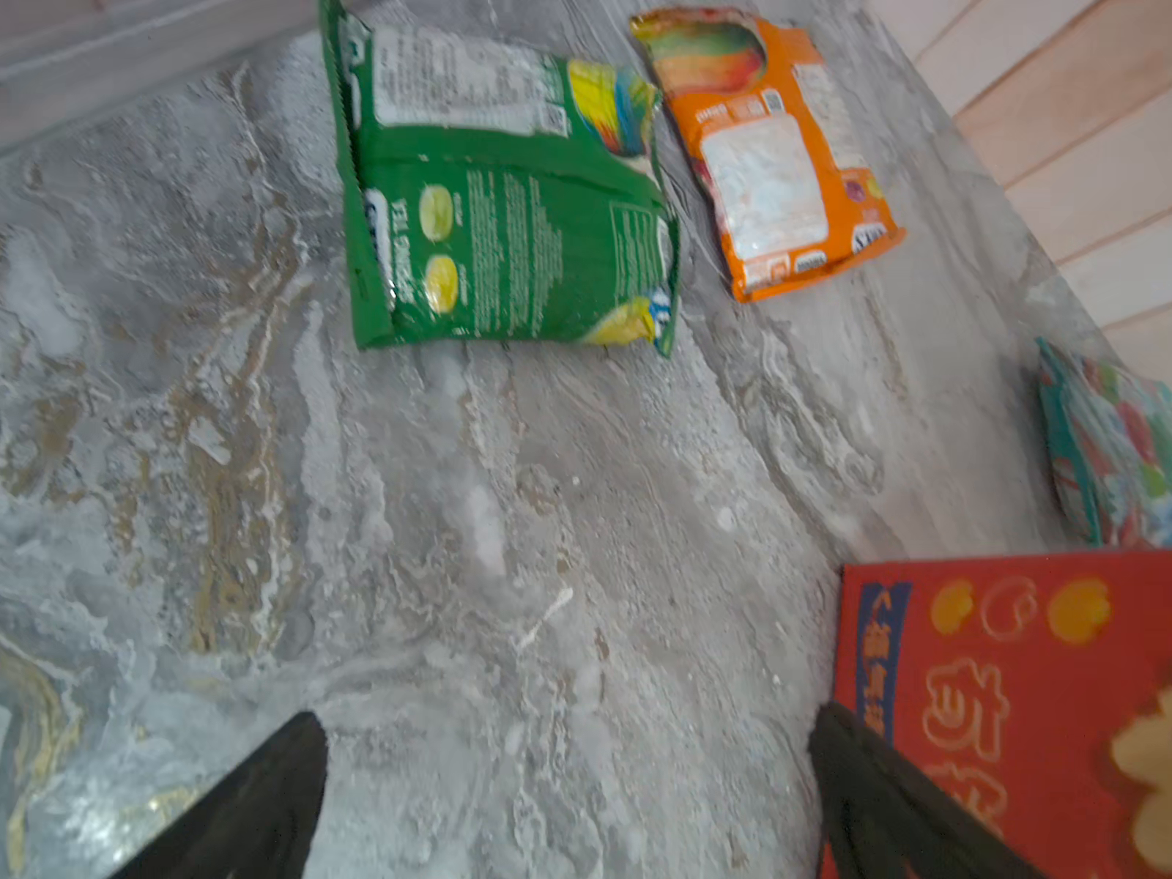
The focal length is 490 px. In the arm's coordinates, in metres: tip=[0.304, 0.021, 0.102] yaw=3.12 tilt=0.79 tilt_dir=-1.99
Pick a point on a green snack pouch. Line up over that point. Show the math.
Green snack pouch: pixel (510, 224)
Spot straight below the gripper: (468, 667)
Gap right in the picture ≈ 0.002 m
Gap up in the picture ≈ 0.148 m
Picture right, in the arm's axes = (cos(yaw), sin(yaw)) = (cos(3.12), sin(3.12)) = (-1.000, 0.022)
Picture up, in the arm's axes = (-sin(yaw), cos(yaw)) = (-0.022, -1.000)
Move = gap right × picture right + gap up × picture up = 0.002 × (-1.000, 0.022) + 0.148 × (-0.022, -1.000) = (-0.005, -0.148) m
Target = tip + move = (0.304, 0.021) + (-0.005, -0.148) = (0.299, -0.127) m
Length of the move = √((-0.005)² + (-0.148)²) = 0.148 m
Already lined up (within 0.02 m)? 0.148 ≥ 0.02, so no
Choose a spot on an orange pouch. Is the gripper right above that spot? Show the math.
Orange pouch: pixel (803, 214)
Spot straight below the gripper: (468, 667)
Gap right in the picture ≈ 0.157 m
Gap up in the picture ≈ 0.198 m
Picture right, in the arm's axes = (cos(yaw), sin(yaw)) = (cos(3.12), sin(3.12)) = (-1.000, 0.022)
Picture up, in the arm's axes = (-sin(yaw), cos(yaw)) = (-0.022, -1.000)
Move = gap right × picture right + gap up × picture up = 0.157 × (-1.000, 0.022) + 0.198 × (-0.022, -1.000) = (-0.161, -0.195) m
Target = tip + move = (0.304, 0.021) + (-0.161, -0.195) = (0.143, -0.174) m
Length of the move = √((-0.161)² + (-0.195)²) = 0.253 m
Lined up (within 0.02 m)? 0.253 ≥ 0.02, so no
